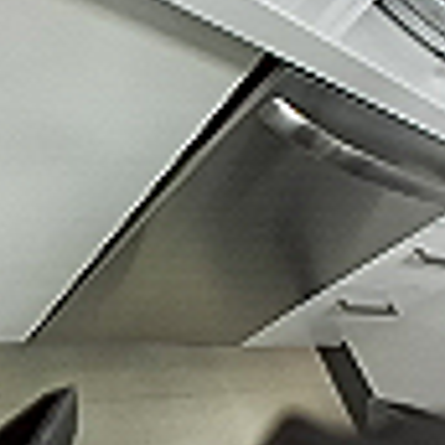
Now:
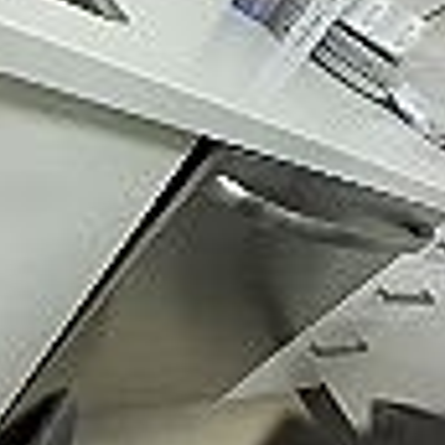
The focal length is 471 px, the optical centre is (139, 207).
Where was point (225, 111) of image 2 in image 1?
[297, 29]
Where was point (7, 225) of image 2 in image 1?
[66, 128]
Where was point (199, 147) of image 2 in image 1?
[261, 65]
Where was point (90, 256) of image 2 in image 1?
[139, 173]
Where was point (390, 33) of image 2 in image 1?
out of view
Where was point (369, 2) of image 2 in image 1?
out of view
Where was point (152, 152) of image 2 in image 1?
[214, 67]
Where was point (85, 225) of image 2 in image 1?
[139, 138]
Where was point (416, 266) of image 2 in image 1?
out of view
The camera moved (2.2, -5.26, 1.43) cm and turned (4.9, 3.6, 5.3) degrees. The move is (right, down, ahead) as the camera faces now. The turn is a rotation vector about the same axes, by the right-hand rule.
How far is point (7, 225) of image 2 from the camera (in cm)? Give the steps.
Same point in image 1: (66, 128)
Lens distortion: small
With the camera's turn undone = (66, 128) rotated by (-4.9, -3.6, -5.3) degrees = (31, 177)
Parallax in y = 177 - 225 = -48 px
Pixels from centre = 177 - 207 = -30 px
Depth = (focal length * move down - pixels from centre * move ahead) / parallax = (471 * (-5.26) - (-30) * 1.43) / (-48) = (-2477.46 - (-42.9)) / (-48) = -2434.56 / (-48) = 50.7 cm
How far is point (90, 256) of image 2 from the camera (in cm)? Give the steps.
Same point in image 1: (139, 173)
Lens distortion: small
With the camera's turn undone = (139, 173) rotated by (-4.9, -3.6, -5.3) degrees = (108, 215)
Parallax in y = 215 - 256 = -41 px
Pixels from centre = 215 - 207 = 8 px
Depth = (focal length * move down - pixels from centre * move ahead) / parallax = (471 * (-5.26) - 8 * 1.43) / (-41) = (-2477.46 - 11.44) / (-41) = -2488.9 / (-41) = 60.7 cm
